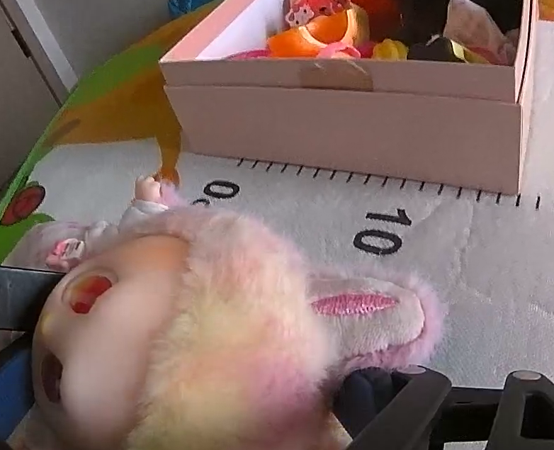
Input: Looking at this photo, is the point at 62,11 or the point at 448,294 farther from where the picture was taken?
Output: the point at 62,11
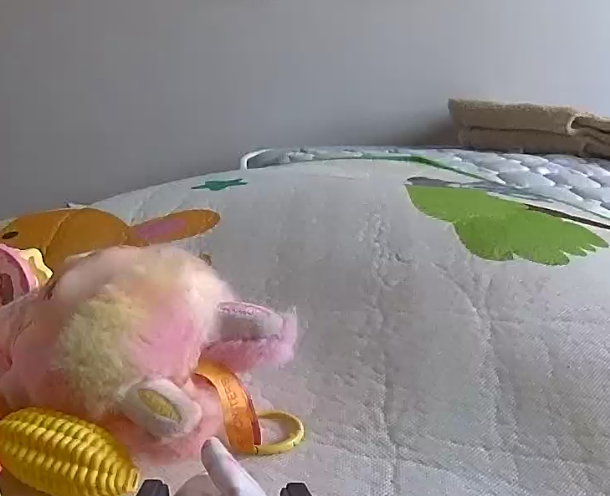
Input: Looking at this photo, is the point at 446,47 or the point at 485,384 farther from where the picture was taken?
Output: the point at 446,47
